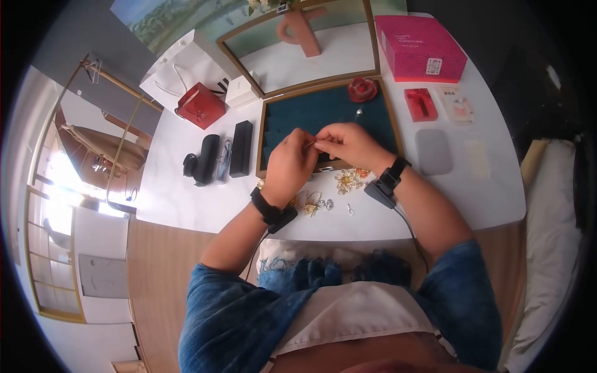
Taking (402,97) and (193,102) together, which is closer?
(402,97)

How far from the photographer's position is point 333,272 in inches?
14.17

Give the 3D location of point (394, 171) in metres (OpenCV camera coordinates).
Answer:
(0.170, -0.026, 0.305)

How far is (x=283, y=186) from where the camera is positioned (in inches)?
13.18

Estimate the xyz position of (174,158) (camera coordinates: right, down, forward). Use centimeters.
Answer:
(-54.7, -12.5, 71.6)

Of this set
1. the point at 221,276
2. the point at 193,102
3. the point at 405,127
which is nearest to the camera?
the point at 221,276

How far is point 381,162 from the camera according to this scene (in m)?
0.317

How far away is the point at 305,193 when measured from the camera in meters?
0.444

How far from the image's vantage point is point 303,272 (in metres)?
0.401

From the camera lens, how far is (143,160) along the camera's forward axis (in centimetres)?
90.6

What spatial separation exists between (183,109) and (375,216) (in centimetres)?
68.4

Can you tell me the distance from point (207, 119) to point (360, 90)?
535 mm

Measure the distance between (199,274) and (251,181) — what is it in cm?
28.8

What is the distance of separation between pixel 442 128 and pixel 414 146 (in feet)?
0.297

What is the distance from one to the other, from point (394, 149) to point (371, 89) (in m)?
0.169

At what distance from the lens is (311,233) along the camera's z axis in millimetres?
410

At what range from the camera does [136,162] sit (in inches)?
34.75

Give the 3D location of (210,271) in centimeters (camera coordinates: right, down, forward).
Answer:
(-16.0, 15.6, 29.8)

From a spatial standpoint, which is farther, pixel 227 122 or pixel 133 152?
pixel 133 152

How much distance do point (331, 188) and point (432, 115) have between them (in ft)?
1.002

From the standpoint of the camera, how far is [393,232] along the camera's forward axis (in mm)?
376

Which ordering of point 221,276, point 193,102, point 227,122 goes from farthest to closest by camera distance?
1. point 227,122
2. point 193,102
3. point 221,276

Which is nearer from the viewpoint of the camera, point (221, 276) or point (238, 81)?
point (221, 276)
